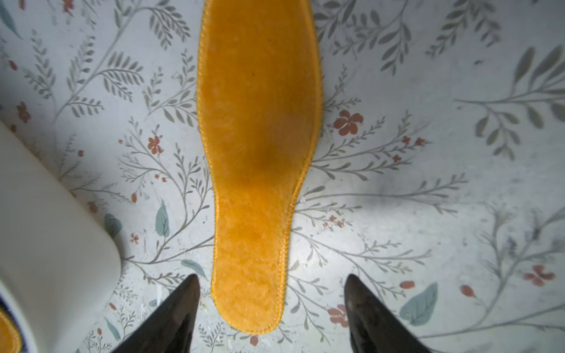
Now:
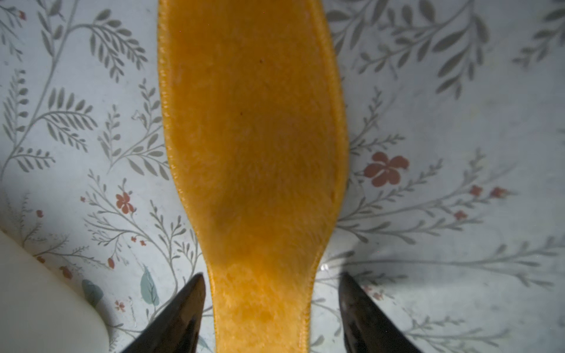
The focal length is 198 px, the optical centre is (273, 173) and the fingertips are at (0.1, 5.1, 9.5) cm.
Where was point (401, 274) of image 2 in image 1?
[357, 204]
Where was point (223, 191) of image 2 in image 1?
[234, 132]
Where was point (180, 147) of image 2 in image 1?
[207, 97]
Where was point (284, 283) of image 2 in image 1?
[272, 204]
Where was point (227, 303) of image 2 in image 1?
[227, 224]
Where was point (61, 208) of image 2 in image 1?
[100, 148]
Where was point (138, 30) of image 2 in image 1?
[187, 14]
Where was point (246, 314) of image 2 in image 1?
[241, 233]
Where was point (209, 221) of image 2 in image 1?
[221, 155]
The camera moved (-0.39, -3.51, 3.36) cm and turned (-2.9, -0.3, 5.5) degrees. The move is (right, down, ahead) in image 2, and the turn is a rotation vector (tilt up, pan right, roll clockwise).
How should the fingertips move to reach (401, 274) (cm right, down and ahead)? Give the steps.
Same point in image 1: (357, 204)
Lens distortion: small
Without the rotation = (357, 204) rotated by (2.9, 0.3, -5.5) degrees = (360, 186)
Shift in y = 186 - 274 = -88 px
Pixels from centre = 186 - 173 = 13 px
Depth = (focal length * move down - pixels from centre * move ahead) / shift = (198 * (-3.51) - 13 * 3.36) / (-88) = (-694.98 - 43.68) / (-88) = -738.66 / (-88) = 8.4 cm
Right of the camera ~ 5.4 cm
Down from the camera ~ 4.0 cm
From the fingertips = (right, down, depth) - fingertips = (5.4, 4.0, 8.4) - (0.1, 5.1, 9.5) = (5.3, -1.1, -1.1) cm
Would closing now pinch that exact spot? no
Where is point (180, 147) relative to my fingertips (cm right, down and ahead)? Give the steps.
Same point in image 1: (207, 97)
Lens distortion: small, but non-square pixels can throw off triangulation
Depth ~ 9.0 cm
Right of the camera = (x - centre x) * depth / focal length = (180 - 273) * 9.0 / 198 = -4.2 cm
Down from the camera = (y - centre y) * depth / focal length = (147 - 173) * 9.0 / 198 = -1.2 cm
From the fingertips = (right, down, depth) - fingertips = (-4.2, -1.2, 9.0) - (0.1, 5.1, 9.5) = (-4.3, -6.3, -0.5) cm
Would closing now pinch that exact spot? no
